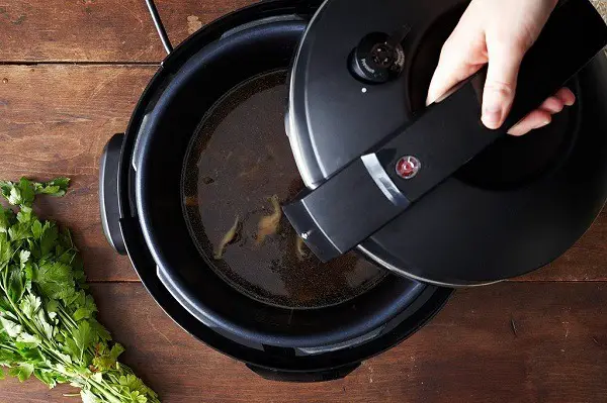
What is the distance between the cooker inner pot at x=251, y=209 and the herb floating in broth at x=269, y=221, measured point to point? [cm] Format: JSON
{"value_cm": 1.9}
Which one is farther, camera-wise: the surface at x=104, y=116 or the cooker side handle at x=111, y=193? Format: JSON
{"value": "surface at x=104, y=116"}
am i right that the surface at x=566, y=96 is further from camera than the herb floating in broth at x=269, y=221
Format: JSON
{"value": false}
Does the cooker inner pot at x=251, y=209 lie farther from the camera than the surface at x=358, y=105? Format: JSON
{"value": true}
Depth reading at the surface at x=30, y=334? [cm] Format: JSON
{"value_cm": 83.2}
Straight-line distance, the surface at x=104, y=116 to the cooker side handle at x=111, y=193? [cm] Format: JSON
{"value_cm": 14.5}
